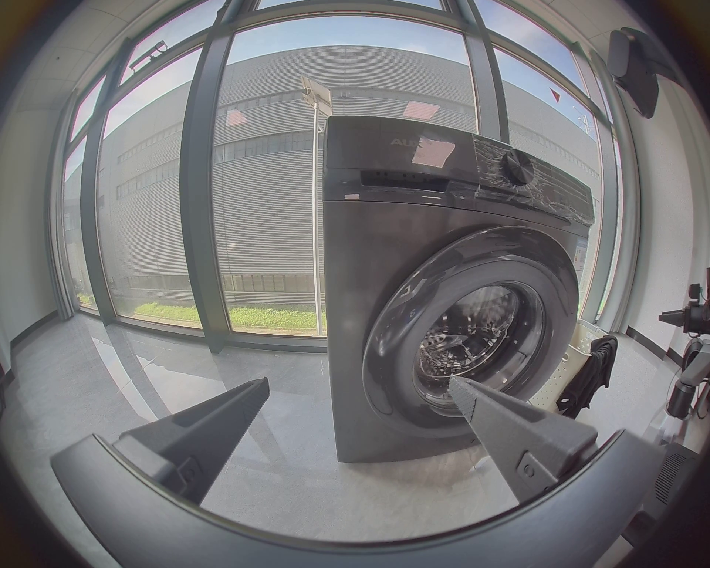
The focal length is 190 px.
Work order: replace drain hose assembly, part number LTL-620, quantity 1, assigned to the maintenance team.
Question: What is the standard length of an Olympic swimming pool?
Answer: An Olympic swimming pool is 50 metres long.

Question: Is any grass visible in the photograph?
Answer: Yes, a strip of grass is visible outside.

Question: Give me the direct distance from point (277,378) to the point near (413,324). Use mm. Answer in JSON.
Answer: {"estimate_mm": 800}

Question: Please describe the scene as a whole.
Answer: The view is a wide, rounded one of a bright room with a pale, glossy floor and tall framed windows. A dark household appliance with a round front door stands right of centre, and black gripper fingers extend from the lower edge. Outside, a large grey building rises beneath a partly cloudy sky.

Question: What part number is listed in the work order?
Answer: The part number listed is LTL-620.

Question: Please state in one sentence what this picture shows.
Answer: The picture shows a dark front-loading washing machine standing before large windows, with the two fingers of a gripper in the foreground.

